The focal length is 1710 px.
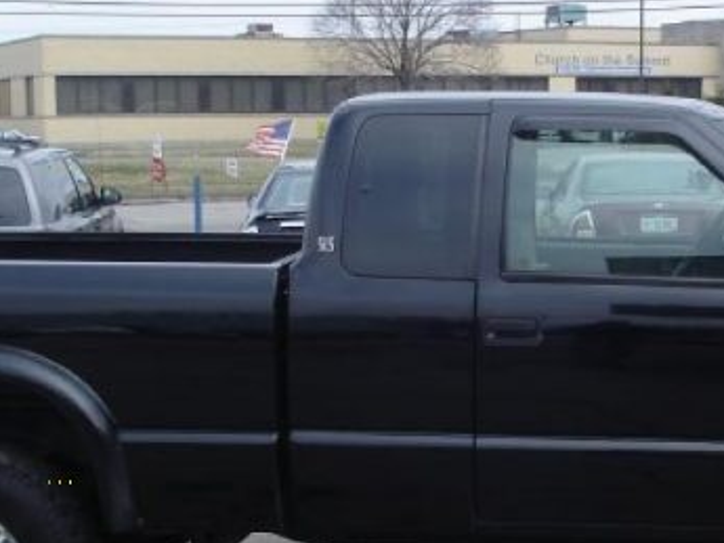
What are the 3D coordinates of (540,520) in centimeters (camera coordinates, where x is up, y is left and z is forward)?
(-80, -57, 542)

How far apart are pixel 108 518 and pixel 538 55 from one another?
189 ft

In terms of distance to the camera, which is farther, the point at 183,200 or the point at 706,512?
the point at 183,200

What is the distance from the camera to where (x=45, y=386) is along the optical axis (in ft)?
18.1

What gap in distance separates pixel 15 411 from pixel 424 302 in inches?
57.3

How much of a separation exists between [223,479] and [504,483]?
0.91m

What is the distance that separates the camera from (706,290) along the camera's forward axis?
5.34m

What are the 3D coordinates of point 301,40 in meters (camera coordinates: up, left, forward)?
(8.63, 2.25, 64.97)

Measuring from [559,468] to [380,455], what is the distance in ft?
1.88

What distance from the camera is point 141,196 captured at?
40926 mm

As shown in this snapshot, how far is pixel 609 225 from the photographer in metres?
5.49

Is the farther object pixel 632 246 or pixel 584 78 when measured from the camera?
pixel 584 78

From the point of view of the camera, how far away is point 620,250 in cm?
544

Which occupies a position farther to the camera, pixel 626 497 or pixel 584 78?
pixel 584 78

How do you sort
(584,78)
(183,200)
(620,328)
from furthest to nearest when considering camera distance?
(584,78), (183,200), (620,328)

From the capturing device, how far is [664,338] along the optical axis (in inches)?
209

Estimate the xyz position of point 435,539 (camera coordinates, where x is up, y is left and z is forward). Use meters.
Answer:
(-0.88, -0.24, 5.57)

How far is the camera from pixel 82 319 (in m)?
5.54

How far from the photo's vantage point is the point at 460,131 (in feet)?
18.5

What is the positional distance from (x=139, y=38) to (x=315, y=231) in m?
63.8

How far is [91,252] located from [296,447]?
7.01 ft

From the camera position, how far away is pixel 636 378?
17.4ft

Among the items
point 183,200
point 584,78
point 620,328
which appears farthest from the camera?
point 584,78
